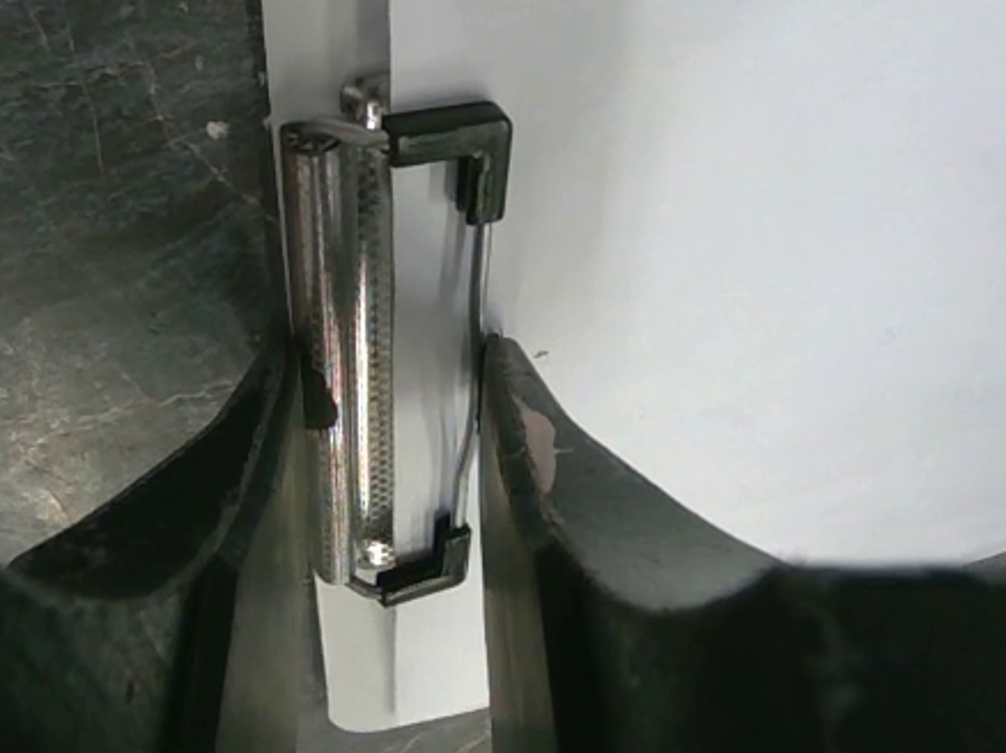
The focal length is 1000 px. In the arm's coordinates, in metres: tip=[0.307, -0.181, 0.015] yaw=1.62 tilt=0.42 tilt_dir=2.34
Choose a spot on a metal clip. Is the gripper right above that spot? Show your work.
Metal clip: at (341, 152)
Where the gripper would land: (395, 359)
Gap right in the image ≈ -0.006 m
Gap up in the image ≈ 0.037 m
Image right, in the arm's axes = (cos(yaw), sin(yaw)) = (cos(1.62), sin(1.62)) = (-0.049, 0.999)
Image up, in the arm's axes = (-sin(yaw), cos(yaw)) = (-0.999, -0.049)
Move = gap right * image right + gap up * image up = -0.006 * (-0.049, 0.999) + 0.037 * (-0.999, -0.049) = (-0.037, -0.008) m
Target = tip + move = (0.307, -0.181) + (-0.037, -0.008) = (0.270, -0.189) m
Length of the move = sqrt((-0.037)^2 + (-0.008)^2) = 0.038 m
Lined up (within 0.02 m)? 0.038 >= 0.02, so no
